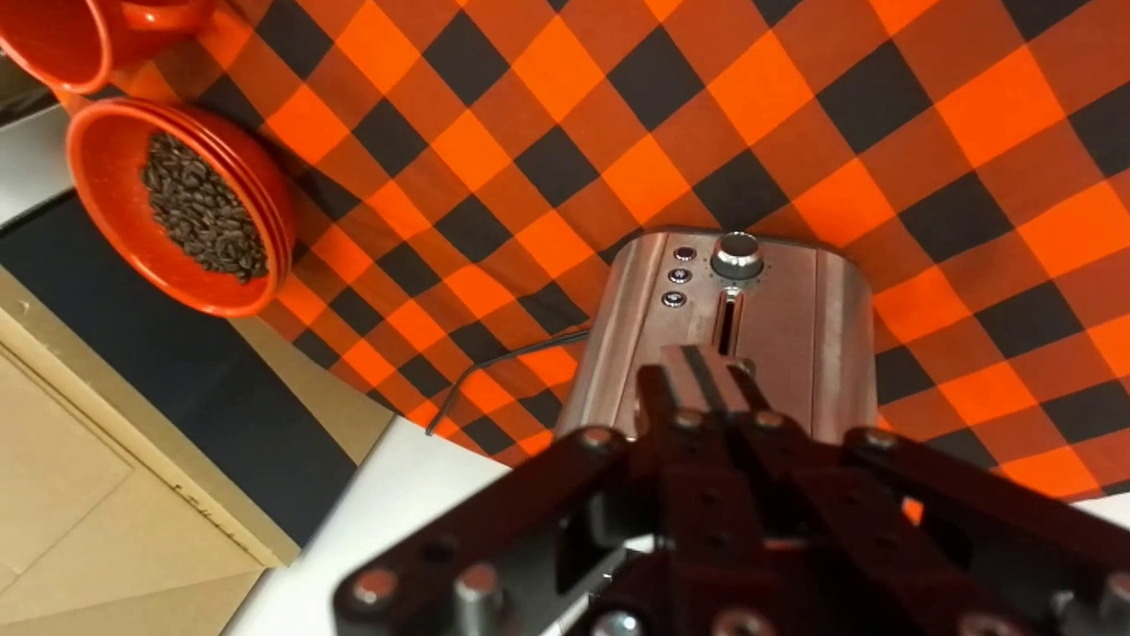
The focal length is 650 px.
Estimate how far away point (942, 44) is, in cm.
30.0
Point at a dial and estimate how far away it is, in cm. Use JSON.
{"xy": [737, 253], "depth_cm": 34.3}
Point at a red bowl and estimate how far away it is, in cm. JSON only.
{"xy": [124, 203], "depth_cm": 48.6}
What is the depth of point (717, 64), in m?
0.336
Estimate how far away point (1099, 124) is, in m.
0.300
